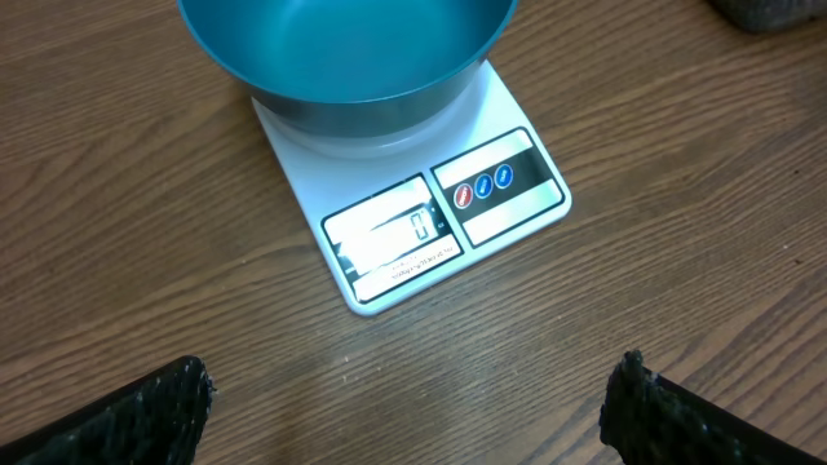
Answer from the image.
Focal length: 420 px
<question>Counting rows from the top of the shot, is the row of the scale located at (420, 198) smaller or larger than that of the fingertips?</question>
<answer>smaller</answer>
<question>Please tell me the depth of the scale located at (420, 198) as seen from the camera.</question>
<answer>9.9 inches</answer>
